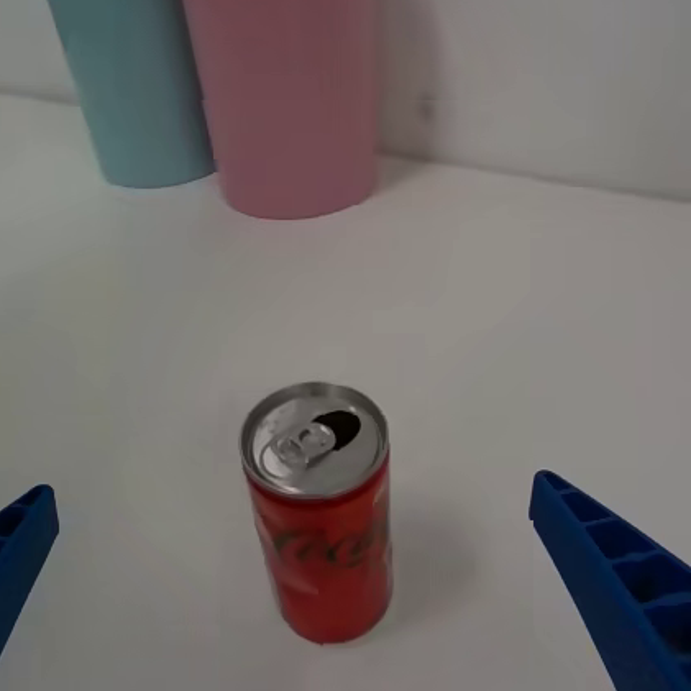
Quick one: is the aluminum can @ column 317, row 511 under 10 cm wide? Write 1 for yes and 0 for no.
1
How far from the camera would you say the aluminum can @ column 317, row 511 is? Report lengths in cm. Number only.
21.0
